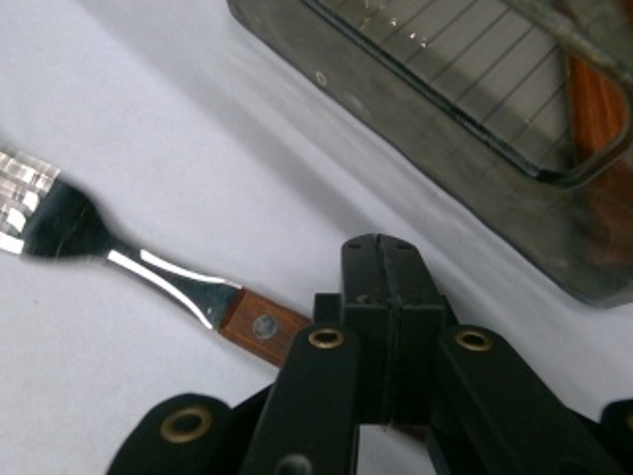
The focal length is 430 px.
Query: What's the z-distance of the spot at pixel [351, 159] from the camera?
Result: 5.0 inches
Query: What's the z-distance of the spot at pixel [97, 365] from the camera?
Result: 4.3 inches
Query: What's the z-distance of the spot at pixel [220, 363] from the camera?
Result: 4.3 inches
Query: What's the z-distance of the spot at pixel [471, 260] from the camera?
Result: 4.6 inches
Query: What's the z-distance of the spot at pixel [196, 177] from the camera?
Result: 4.9 inches
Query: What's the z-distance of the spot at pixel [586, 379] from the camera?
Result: 4.1 inches
